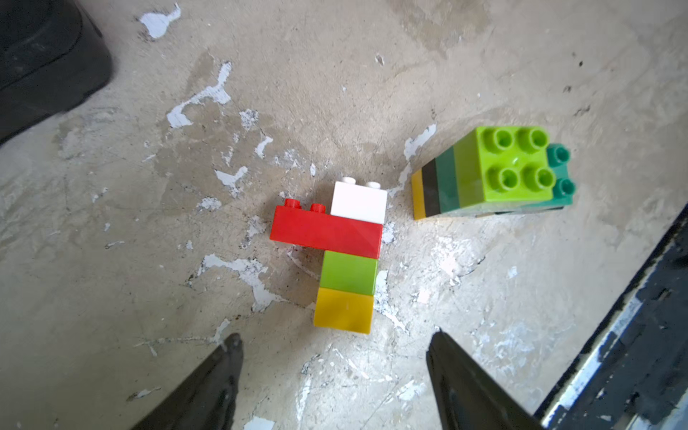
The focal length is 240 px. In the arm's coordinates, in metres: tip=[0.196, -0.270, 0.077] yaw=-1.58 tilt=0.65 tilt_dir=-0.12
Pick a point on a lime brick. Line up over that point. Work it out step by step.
Lime brick: at (349, 272)
Spot straight below the gripper: (336, 321)
Error right in the picture ~ 0.008 m
Error up in the picture ~ 0.025 m
Picture right, in the arm's axes = (cos(yaw), sin(yaw)) = (cos(-1.58), sin(-1.58)) = (-0.009, -1.000)
Picture up, in the arm's axes = (-sin(yaw), cos(yaw)) = (1.000, -0.009)
Move = error right * picture right + error up * picture up = 0.008 * (-0.009, -1.000) + 0.025 * (1.000, -0.009) = (0.025, -0.008) m
New position = tip + move = (0.196, -0.270) + (0.025, -0.008) = (0.221, -0.278) m
Length of the move = sqrt(0.025**2 + (-0.008)**2) = 0.026 m
Lined up already (within 0.02 m)? 0.026 >= 0.02, so no
